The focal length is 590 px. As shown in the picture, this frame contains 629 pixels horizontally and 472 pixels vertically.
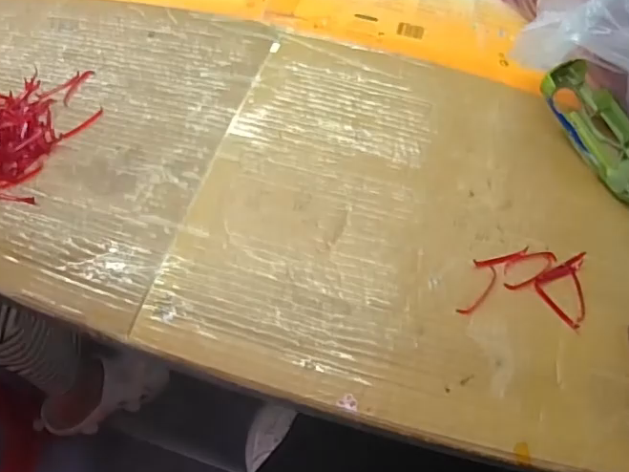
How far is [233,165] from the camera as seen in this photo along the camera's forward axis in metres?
0.442

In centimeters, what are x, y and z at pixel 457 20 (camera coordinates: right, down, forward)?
(13.9, -21.3, 54.2)

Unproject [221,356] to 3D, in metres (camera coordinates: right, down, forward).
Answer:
(-0.060, 0.076, 0.367)

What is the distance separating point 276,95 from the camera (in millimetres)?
477

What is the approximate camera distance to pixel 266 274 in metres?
0.397

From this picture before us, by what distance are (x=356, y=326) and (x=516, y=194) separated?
169 mm

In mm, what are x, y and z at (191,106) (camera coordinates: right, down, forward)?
(-102, -107, 472)

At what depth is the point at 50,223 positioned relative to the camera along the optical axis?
0.413m

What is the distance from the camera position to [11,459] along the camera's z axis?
0.941m

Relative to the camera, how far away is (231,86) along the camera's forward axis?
0.483 metres

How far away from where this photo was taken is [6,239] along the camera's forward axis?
1.328 feet

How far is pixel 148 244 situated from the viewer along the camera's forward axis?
0.407 metres

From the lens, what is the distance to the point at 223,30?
0.519 metres
